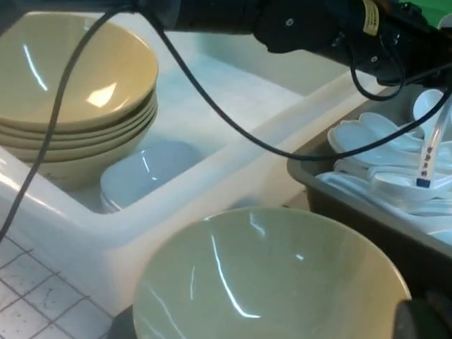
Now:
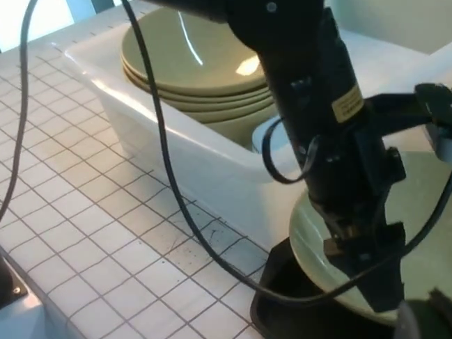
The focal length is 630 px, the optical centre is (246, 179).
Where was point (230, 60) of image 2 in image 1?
[80, 88]
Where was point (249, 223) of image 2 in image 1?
[92, 283]
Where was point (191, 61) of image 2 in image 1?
[33, 86]
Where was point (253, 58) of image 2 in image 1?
[111, 86]
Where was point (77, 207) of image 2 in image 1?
out of view
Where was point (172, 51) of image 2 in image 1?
[11, 73]
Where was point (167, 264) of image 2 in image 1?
out of view
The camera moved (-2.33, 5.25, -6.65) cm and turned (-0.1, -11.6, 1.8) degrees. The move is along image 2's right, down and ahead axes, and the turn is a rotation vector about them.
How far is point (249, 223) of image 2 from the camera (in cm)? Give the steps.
Match in image 1: (92, 283)
Lens distortion: small
Corrected for the turn = (92, 283) rotated by (0.1, 11.6, -1.8) degrees = (226, 282)
Parallax in y = 282 - 223 = 59 px
Pixels from centre = 282 - 179 = 103 px
Depth = (focal length * move down - pixels from centre * move ahead) / parallax = (630 * 5.25 - 103 * (-6.65)) / 59 = (3307.5 - (-684.95)) / 59 = 3992.45 / 59 = 67.7 cm
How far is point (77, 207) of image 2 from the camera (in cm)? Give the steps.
Match in image 1: out of view, so can't triangulate
Depth ~ 78.8 cm
